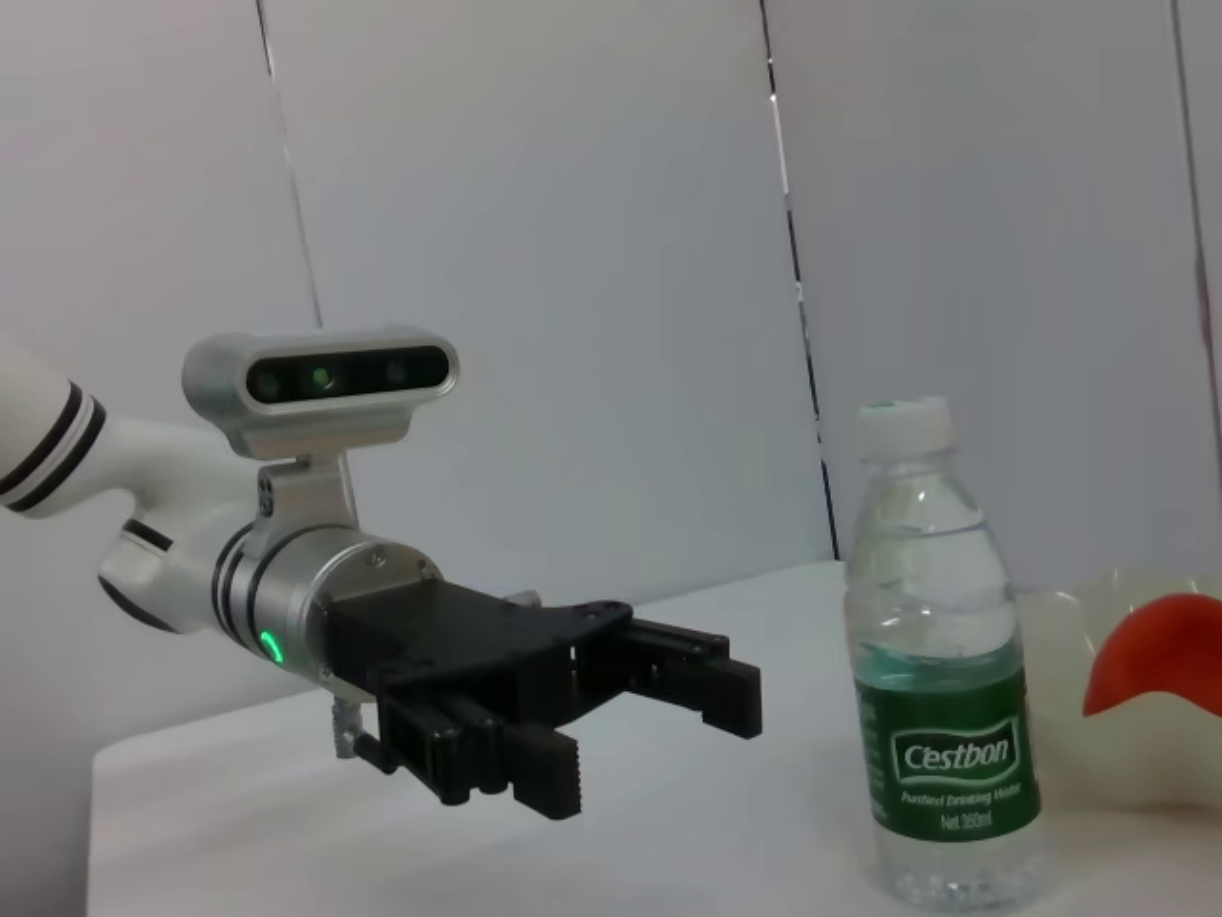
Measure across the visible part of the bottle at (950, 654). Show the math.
Real span ≈ 5.6 cm
Opposite edges: (854, 667), (1021, 645)
Span in the image = √((1021 − 854)² + (667 − 645)²) = 168 px
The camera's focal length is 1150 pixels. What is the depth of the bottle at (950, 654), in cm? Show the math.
Distance from the camera = focal length × real span ÷ span in the image = 1150 × 5.6 ÷ 168 = 38.3 cm
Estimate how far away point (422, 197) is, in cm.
87.7
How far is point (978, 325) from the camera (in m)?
0.811
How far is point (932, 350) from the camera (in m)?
0.862
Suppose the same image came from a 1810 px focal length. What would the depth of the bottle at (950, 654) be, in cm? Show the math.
Distance from the camera = focal length × real span ÷ span in the image = 1810 × 5.6 ÷ 168 = 60.3 cm
